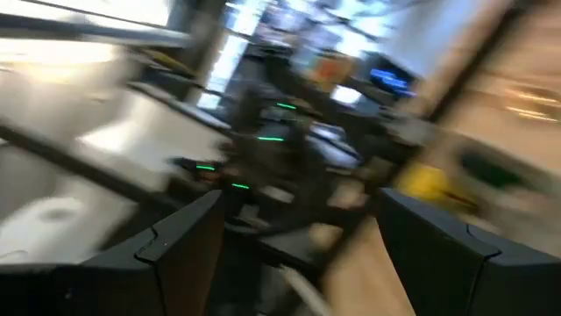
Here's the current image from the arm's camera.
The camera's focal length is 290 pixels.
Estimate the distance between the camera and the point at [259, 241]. ~66.2 cm.
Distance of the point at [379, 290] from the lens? ~53.1 cm.
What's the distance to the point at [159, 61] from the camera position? ~414.9 cm.
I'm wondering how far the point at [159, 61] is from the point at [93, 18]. ~235.8 cm.
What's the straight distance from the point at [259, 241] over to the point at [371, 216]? ~26.5 cm.
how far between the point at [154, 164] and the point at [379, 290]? ~423.9 cm.
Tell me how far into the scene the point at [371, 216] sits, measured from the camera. ~65.4 cm.
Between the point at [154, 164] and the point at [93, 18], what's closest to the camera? The point at [93, 18].
